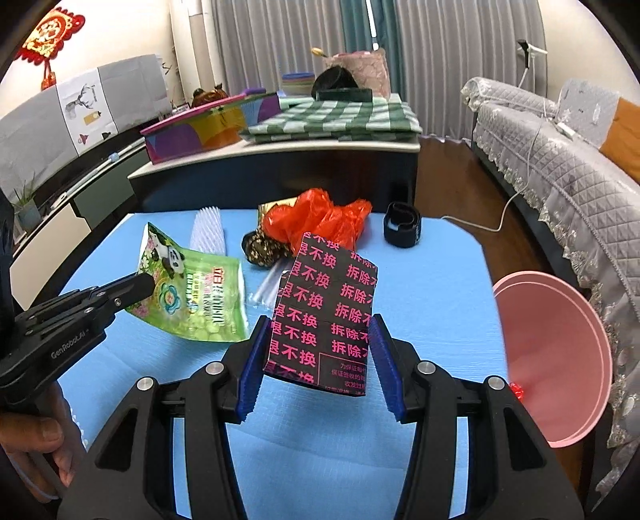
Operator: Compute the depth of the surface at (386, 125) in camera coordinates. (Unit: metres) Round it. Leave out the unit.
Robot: 0.27
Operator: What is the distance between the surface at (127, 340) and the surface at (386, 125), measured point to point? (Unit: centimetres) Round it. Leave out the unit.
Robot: 41
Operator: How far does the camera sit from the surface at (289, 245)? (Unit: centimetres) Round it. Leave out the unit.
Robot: 26
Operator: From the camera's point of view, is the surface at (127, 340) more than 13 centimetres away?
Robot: Yes.
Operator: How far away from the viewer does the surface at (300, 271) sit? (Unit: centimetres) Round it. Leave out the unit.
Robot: 13
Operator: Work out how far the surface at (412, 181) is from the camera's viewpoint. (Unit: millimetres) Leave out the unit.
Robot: 288
